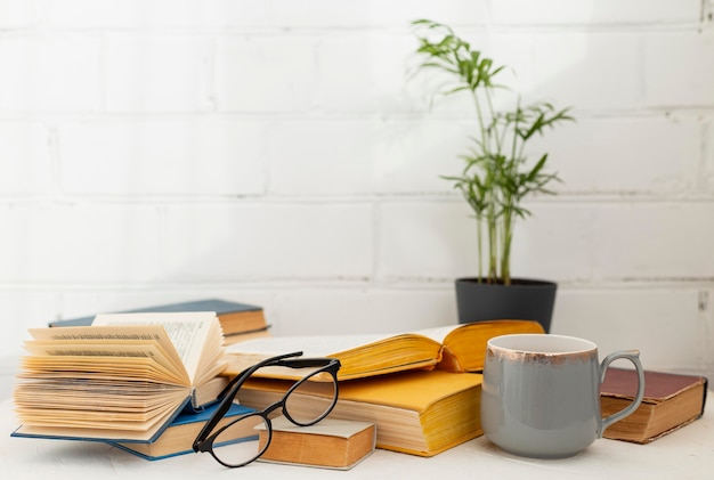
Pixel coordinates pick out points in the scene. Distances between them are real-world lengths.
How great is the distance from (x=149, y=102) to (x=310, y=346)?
1.91ft

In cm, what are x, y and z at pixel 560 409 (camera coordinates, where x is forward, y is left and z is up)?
(70, -20, -17)

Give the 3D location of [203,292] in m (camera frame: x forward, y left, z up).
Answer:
(1.22, 0.26, -0.09)

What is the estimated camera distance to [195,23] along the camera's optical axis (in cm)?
120

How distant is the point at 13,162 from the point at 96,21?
275mm

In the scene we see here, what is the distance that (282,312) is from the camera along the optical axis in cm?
122

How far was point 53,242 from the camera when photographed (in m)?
1.21

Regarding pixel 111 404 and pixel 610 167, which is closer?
pixel 111 404

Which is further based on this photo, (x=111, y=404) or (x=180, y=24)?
(x=180, y=24)

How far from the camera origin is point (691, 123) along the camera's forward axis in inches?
46.8

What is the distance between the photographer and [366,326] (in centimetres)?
122

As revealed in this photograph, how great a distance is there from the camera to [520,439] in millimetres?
713

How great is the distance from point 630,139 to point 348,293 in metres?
0.53

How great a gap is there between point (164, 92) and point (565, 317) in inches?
30.2

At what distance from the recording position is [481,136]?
3.88ft

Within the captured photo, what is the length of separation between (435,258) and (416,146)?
0.19 metres

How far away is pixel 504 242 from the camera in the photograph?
110 centimetres

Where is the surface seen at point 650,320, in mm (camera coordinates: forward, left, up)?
(1206, -491, -135)

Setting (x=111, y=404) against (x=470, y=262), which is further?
(x=470, y=262)

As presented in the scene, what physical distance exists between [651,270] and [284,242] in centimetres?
61

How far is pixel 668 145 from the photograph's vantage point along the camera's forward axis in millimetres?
1189
